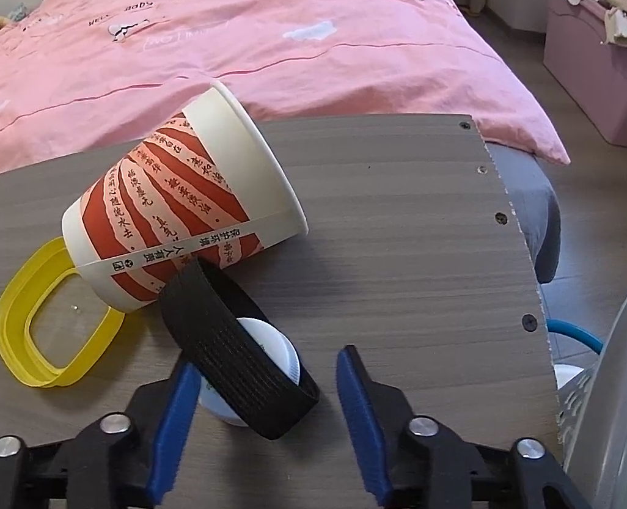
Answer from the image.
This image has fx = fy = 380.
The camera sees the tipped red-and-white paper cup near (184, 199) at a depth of 4.5 inches.
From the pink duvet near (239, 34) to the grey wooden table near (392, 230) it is 19.4 inches.
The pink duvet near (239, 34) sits 19.8 inches from the camera.
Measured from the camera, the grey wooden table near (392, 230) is 6.6 inches away.
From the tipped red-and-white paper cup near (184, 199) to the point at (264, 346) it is 2.2 inches.
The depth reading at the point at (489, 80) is 15.5 inches.
